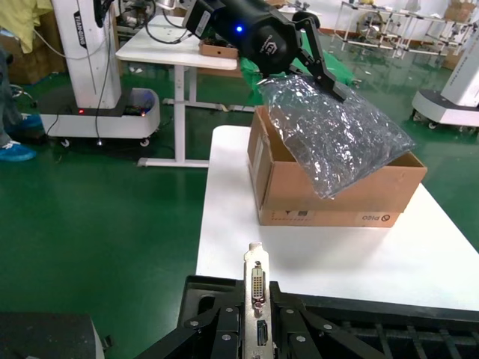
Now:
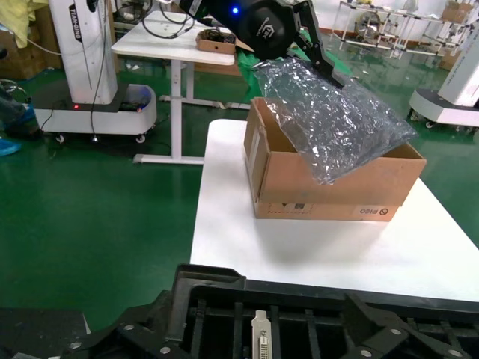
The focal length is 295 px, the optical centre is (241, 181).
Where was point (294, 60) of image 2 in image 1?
[296, 76]
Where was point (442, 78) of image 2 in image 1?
[445, 77]
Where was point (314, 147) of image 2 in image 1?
[316, 162]
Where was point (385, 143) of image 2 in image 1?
[385, 155]
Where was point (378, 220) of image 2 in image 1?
[380, 226]
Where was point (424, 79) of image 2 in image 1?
[427, 79]
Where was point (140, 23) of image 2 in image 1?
[143, 28]
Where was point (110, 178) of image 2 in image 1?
[115, 182]
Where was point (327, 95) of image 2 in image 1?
[328, 110]
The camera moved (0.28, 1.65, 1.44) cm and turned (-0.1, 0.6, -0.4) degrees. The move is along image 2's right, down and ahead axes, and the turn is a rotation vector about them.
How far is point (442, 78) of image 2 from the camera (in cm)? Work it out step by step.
In image 1: (445, 77)
Lens distortion: small
Without the rotation = (445, 77) rotated by (0.1, -0.6, 0.4) degrees = (441, 79)
Parallax in x = 441 - 442 = -1 px, too small to triangulate
Depth ~ 486.5 cm
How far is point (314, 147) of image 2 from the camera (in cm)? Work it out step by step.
In image 1: (316, 162)
Lens distortion: small
Without the rotation = (316, 162) rotated by (0.1, -0.6, 0.4) degrees = (313, 162)
Parallax in y = 162 - 147 = 15 px
Pixels from centre = 162 - 181 = -19 px
Depth = (focal length * move down - pixels from centre * move ahead) / parallax = (295 * 1.65 - (-19) * 1.44) / 15 = (486.75 - (-27.36)) / 15 = 514.11 / 15 = 34.3 cm
